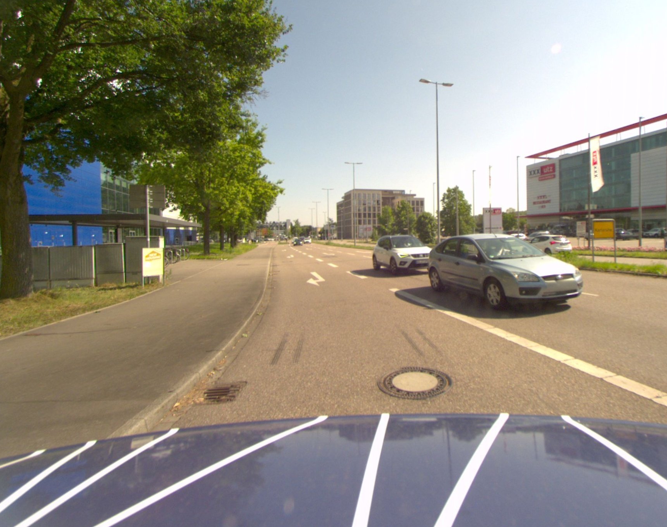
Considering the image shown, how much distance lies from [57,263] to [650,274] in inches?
717

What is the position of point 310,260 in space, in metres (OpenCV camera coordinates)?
(-1.44, -0.28, 26.93)

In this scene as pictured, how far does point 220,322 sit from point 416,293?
527 centimetres

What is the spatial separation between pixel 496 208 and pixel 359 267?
37.5 meters

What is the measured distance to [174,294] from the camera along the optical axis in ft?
35.3

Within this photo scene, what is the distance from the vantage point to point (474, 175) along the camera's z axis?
6158 cm

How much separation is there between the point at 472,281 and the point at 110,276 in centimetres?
1165

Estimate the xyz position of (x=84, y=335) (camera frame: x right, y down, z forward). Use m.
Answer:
(-3.96, 1.14, 6.57)

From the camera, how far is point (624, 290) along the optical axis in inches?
318

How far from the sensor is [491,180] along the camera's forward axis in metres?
44.9

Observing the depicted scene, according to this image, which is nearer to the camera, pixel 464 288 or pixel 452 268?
pixel 464 288

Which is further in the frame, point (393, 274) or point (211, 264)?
point (211, 264)

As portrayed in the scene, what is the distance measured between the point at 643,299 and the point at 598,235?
16.3 feet

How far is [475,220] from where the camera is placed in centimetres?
5634

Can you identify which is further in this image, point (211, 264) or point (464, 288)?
point (211, 264)

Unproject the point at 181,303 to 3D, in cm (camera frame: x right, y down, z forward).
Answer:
(-363, 96, 947)

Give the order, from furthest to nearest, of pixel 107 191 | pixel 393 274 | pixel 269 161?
1. pixel 107 191
2. pixel 269 161
3. pixel 393 274

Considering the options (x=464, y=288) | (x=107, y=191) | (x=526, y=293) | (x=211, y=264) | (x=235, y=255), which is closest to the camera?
(x=526, y=293)

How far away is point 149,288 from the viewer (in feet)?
40.3

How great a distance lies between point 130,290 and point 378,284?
7888 millimetres

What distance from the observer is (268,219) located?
56.0 meters

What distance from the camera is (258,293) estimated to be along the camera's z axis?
1101 cm

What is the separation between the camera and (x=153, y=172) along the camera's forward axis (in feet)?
90.6
